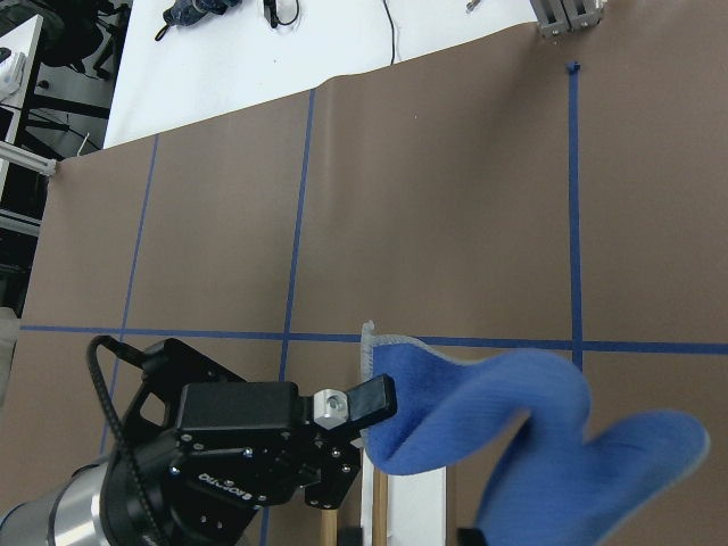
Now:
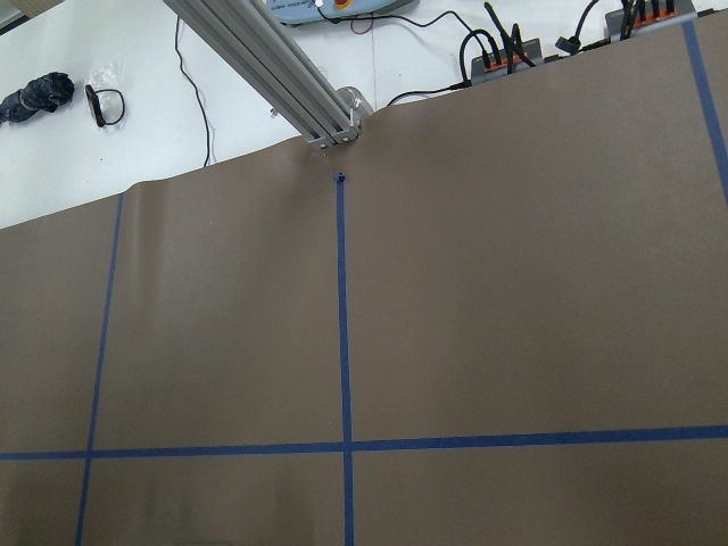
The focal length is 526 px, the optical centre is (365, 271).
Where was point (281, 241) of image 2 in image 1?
[500, 135]
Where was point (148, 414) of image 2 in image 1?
[348, 302]
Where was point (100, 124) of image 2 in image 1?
[274, 25]
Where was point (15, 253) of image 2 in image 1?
[202, 147]
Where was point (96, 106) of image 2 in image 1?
[271, 5]
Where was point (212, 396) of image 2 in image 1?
[418, 288]
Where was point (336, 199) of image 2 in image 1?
[569, 90]
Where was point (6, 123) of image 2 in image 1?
[174, 27]
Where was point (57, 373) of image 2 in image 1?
[251, 260]
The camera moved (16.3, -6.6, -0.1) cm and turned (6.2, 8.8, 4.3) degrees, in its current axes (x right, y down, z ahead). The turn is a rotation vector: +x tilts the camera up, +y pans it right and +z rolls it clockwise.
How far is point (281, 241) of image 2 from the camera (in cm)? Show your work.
In image 1: (500, 135)
Lens distortion: small
Without the rotation = (500, 135) rotated by (-6.2, -8.8, -4.3) degrees = (407, 191)
Shift in x = 407 - 281 = 126 px
Pixels from centre = 407 - 365 = 42 px
Depth = (focal length * move right - pixels from centre * move ahead) / shift = (526 * 16.3 - 42 * (-0.1)) / 126 = (8573.8 - (-4.2)) / 126 = 8578 / 126 = 68.1 cm
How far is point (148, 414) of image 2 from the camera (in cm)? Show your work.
In image 1: (348, 302)
Lens distortion: small
Without the rotation = (348, 302) rotated by (-6.2, -8.8, -4.3) degrees = (270, 365)
Shift in x = 270 - 148 = 122 px
Pixels from centre = 270 - 365 = -95 px
Depth = (focal length * move right - pixels from centre * move ahead) / shift = (526 * 16.3 - (-95) * (-0.1)) / 122 = (8573.8 - 9.5) / 122 = 8564.3 / 122 = 70.2 cm
